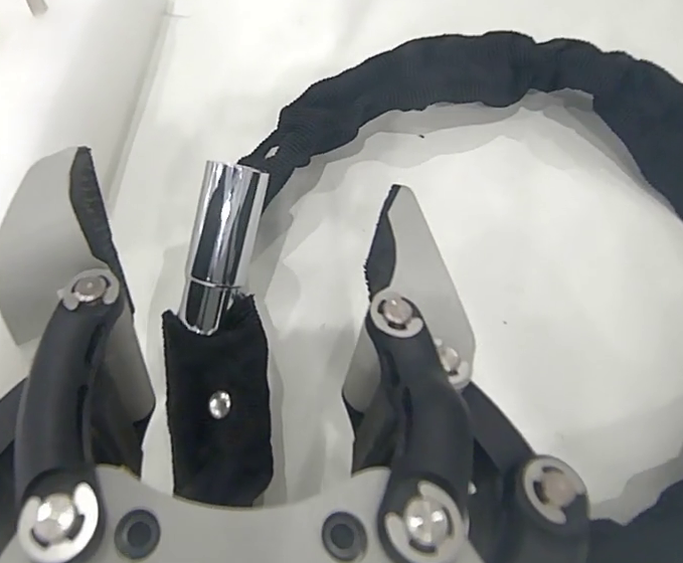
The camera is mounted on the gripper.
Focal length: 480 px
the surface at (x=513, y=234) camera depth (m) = 0.175
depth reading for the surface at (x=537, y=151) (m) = 0.184
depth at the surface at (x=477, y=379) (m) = 0.162
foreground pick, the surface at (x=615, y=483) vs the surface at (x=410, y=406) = surface at (x=410, y=406)
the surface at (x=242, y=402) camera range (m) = 0.138
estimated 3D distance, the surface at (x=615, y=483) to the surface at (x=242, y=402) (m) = 0.106
